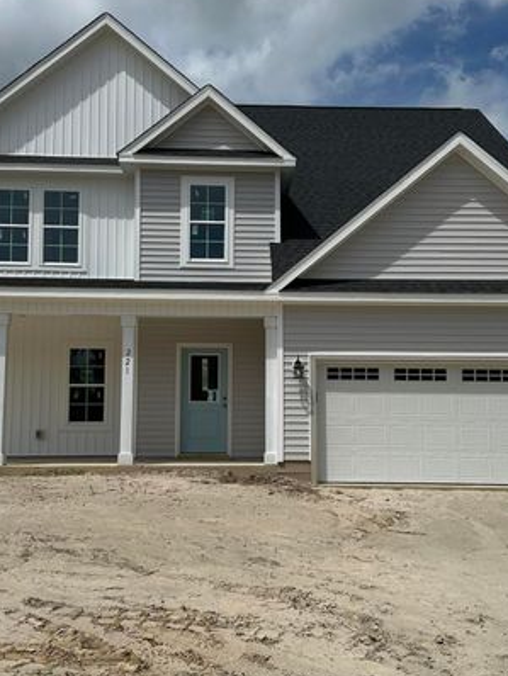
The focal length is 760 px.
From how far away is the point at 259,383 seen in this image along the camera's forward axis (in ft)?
51.4

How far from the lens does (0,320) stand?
45.7ft

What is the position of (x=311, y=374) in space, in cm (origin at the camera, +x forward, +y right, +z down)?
(1356, 103, 65)

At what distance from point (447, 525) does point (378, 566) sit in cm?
258

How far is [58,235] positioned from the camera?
51.2 feet

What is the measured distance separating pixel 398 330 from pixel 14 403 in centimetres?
794

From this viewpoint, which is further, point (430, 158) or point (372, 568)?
point (430, 158)

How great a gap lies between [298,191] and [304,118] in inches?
117

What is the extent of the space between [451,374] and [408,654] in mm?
8961

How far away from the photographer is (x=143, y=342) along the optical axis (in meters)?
15.6

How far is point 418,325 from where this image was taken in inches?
541

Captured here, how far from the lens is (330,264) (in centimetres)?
1395

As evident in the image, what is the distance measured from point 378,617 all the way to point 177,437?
974 centimetres

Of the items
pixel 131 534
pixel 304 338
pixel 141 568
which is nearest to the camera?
pixel 141 568

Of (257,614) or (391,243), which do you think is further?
(391,243)

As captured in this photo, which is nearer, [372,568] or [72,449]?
[372,568]

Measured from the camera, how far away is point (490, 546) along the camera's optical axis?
889cm

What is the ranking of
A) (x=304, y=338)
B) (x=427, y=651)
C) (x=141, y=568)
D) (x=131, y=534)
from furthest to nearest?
(x=304, y=338), (x=131, y=534), (x=141, y=568), (x=427, y=651)

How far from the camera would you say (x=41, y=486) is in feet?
39.6

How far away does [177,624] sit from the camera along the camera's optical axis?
5.73 meters

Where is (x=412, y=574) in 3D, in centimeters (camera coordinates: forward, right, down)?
(743, 155, 232)

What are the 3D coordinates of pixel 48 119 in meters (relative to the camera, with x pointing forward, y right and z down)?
(15.97, -4.26, -4.52)

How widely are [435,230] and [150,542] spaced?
8541 millimetres
